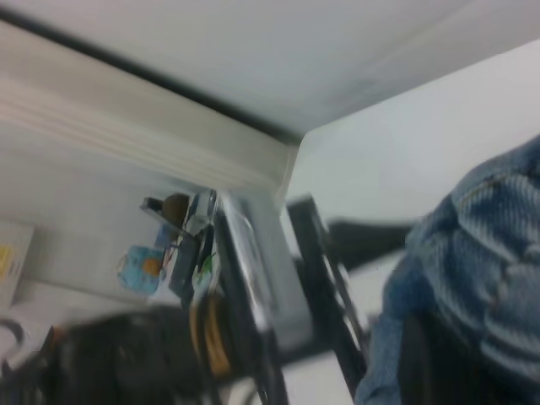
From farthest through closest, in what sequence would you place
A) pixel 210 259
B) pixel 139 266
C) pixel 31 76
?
pixel 139 266
pixel 210 259
pixel 31 76

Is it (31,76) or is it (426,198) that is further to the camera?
(31,76)

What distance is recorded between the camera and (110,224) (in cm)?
232.8

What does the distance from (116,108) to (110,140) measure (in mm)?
62

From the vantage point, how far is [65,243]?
90.42 inches

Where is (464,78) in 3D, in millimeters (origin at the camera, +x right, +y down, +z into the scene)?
(213, -139, 558)

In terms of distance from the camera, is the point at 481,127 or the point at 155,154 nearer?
the point at 481,127

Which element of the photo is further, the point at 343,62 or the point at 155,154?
the point at 155,154

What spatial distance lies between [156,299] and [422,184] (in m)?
1.761

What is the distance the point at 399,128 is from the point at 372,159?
5.9 centimetres

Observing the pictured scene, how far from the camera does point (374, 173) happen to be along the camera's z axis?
2.228ft

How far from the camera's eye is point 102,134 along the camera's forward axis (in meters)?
0.899

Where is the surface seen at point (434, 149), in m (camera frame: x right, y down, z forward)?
(0.186, -0.064, 0.573)

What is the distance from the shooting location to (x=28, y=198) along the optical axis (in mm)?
2208

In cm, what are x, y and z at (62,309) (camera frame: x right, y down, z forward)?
(-92.9, 46.4, 235.4)

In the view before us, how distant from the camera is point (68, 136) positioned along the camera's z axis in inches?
35.20

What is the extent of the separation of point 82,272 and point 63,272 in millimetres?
78

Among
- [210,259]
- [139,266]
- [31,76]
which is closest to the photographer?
[31,76]

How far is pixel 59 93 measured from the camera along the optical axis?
0.849 m

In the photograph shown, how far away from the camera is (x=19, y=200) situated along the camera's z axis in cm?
220.1

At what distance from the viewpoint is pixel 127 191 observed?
231.4 centimetres

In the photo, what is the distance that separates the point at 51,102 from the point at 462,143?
64.5 cm

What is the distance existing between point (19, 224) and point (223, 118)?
1.611 metres
